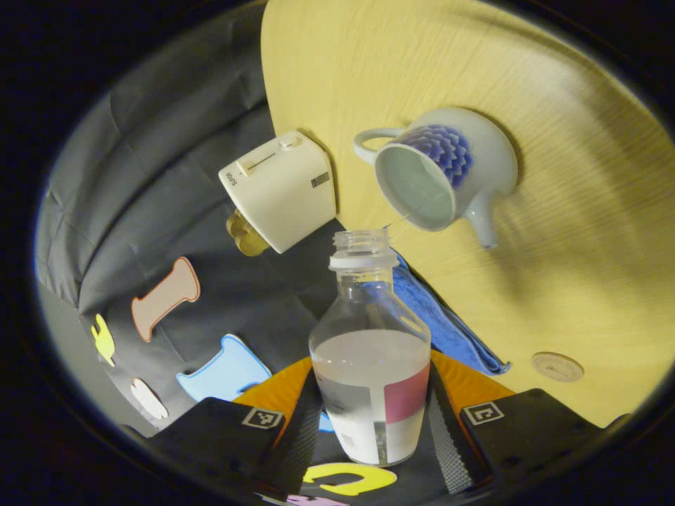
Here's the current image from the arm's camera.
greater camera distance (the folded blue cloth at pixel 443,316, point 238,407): the folded blue cloth at pixel 443,316
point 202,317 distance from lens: 44.7 cm
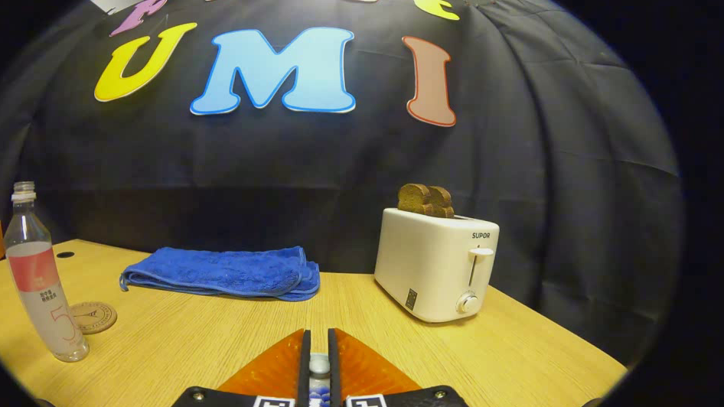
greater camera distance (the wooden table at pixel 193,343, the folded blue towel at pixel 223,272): the folded blue towel
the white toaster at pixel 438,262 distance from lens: 30.0 cm
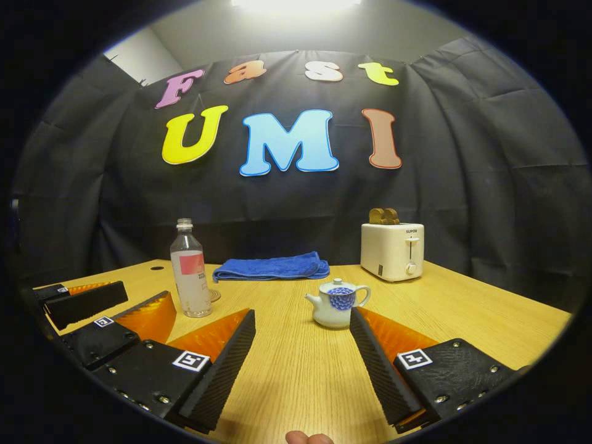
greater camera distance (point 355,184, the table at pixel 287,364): point 355,184
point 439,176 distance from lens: 62.1 cm
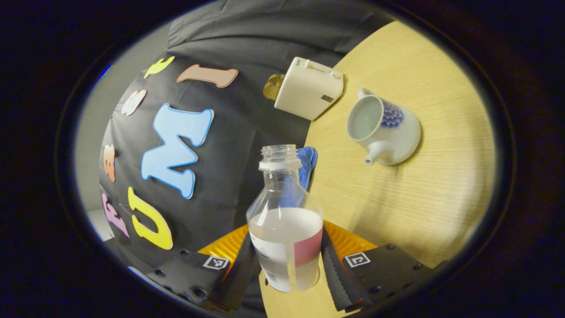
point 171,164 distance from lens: 42.6 cm
